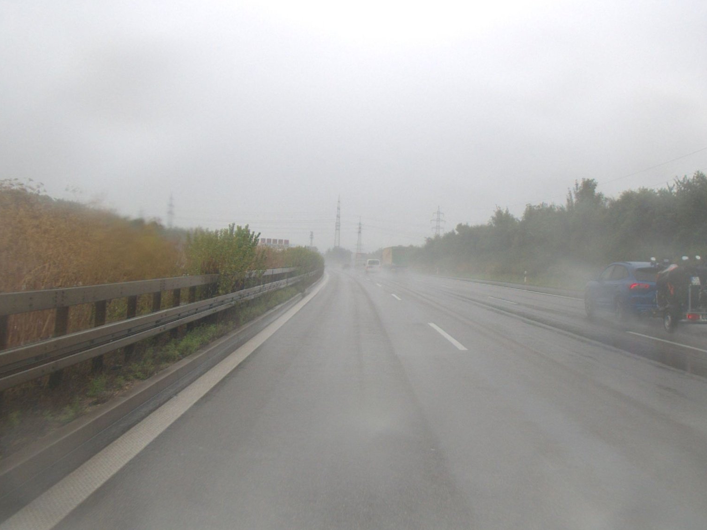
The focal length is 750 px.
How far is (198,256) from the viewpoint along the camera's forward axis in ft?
51.1

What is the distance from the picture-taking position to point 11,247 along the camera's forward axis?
24.4 ft

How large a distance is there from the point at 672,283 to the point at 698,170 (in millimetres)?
29215

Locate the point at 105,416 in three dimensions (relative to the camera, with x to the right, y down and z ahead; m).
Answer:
(-2.22, 1.30, 6.85)

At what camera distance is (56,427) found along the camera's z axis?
635 cm

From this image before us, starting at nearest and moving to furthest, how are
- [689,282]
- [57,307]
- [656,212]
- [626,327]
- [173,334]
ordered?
[57,307] → [173,334] → [689,282] → [626,327] → [656,212]

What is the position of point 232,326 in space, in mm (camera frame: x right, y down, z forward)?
(-2479, 1218, 15589)

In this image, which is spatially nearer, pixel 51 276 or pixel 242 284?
pixel 51 276

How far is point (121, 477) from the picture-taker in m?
5.46

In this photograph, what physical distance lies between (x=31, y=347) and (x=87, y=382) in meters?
1.87

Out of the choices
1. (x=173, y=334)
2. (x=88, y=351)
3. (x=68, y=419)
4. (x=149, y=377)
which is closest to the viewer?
(x=68, y=419)

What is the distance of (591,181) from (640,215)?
63.9ft

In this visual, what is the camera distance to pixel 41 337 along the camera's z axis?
8.25 metres

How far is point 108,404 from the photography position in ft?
24.8

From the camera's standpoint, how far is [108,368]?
9.64 meters

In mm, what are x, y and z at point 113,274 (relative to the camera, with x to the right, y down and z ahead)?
(-3055, 115, 9719)

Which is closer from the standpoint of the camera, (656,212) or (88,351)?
(88,351)

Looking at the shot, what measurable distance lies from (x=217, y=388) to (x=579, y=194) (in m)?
64.2

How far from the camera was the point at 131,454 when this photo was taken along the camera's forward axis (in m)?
6.10

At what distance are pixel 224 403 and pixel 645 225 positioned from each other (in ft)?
164

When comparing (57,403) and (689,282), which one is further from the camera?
(689,282)

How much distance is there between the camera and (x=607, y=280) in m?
21.8

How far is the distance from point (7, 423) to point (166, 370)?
372cm
